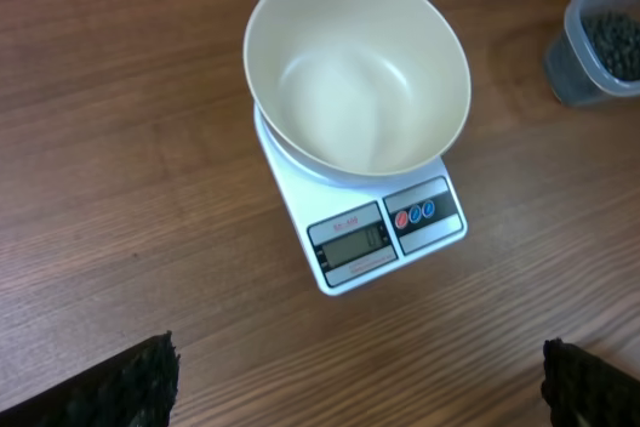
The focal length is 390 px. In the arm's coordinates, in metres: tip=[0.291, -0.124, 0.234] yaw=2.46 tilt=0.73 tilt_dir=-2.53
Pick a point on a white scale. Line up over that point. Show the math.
White scale: at (371, 226)
Spot straight below the gripper: (294, 328)
Gap right in the image ≈ 0.060 m
Gap up in the image ≈ 0.086 m
Image right, in the arm's axes = (cos(yaw), sin(yaw)) = (cos(2.46), sin(2.46)) = (-0.777, 0.630)
Image up, in the arm's axes = (-sin(yaw), cos(yaw)) = (-0.630, -0.777)
Move = gap right * image right + gap up * image up = 0.060 * (-0.777, 0.630) + 0.086 * (-0.630, -0.777) = (-0.101, -0.029) m
New position = tip + move = (0.291, -0.124) + (-0.101, -0.029) = (0.190, -0.153) m
Distance to move = sqrt((-0.101)^2 + (-0.029)^2) = 0.105 m
Lined up before moving (within 0.02 m)? 0.105 >= 0.02, so no
